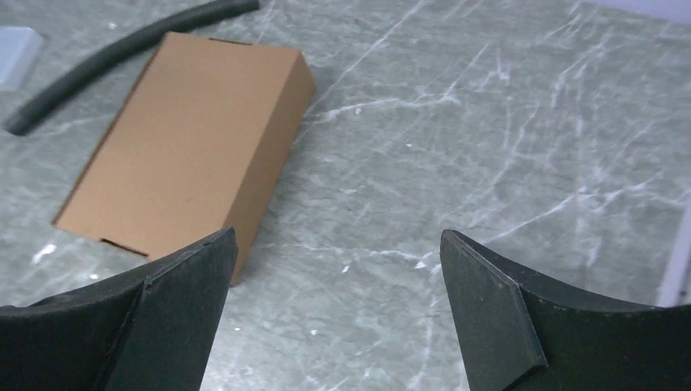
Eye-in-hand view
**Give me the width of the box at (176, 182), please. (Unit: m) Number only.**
0.196

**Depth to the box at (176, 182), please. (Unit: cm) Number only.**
35.4

